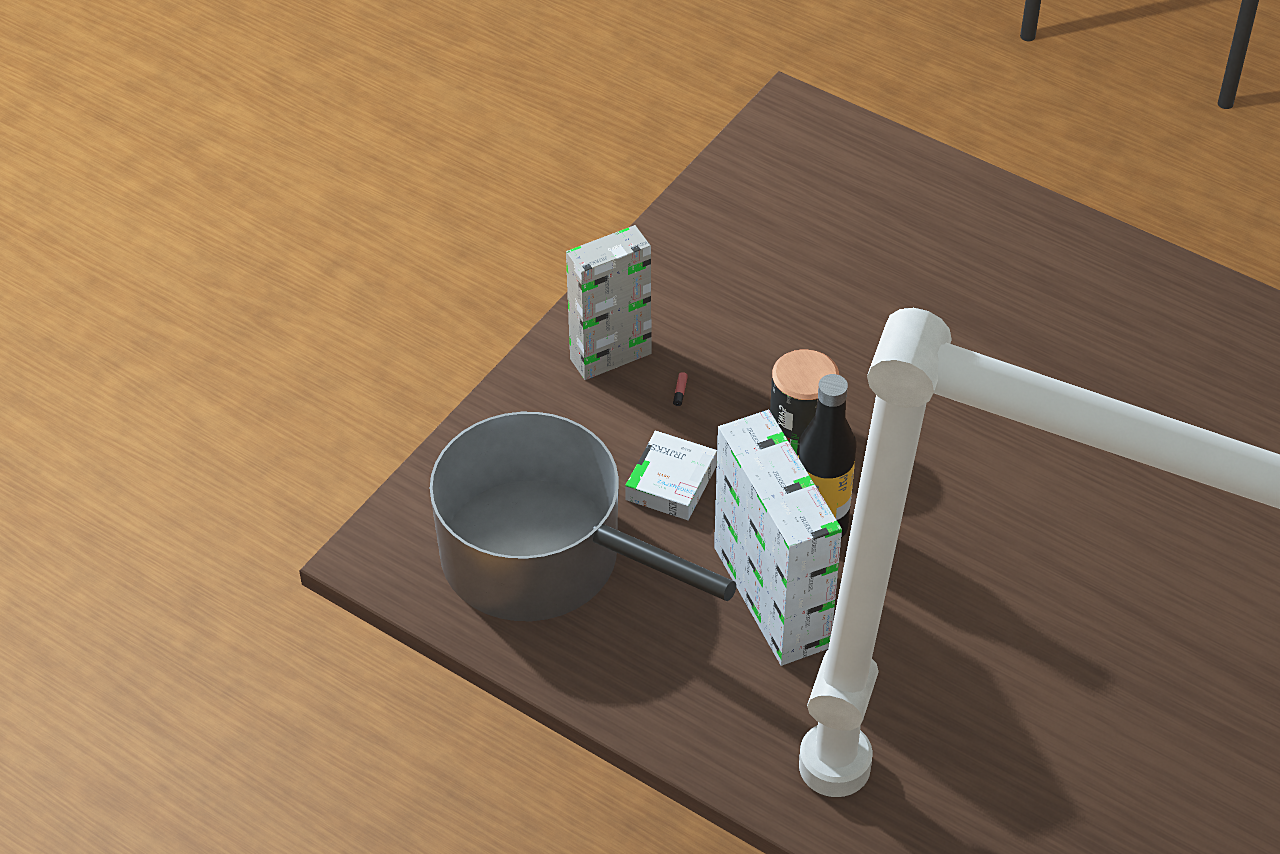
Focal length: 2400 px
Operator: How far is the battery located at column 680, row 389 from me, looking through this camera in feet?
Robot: 9 ft
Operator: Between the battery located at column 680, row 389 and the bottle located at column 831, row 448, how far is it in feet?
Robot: 1 ft
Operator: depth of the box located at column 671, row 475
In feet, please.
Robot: 9 ft
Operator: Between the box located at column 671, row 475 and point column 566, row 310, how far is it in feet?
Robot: 1 ft
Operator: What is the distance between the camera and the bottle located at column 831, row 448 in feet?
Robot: 8 ft
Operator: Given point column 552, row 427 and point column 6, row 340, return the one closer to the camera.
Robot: Point column 552, row 427
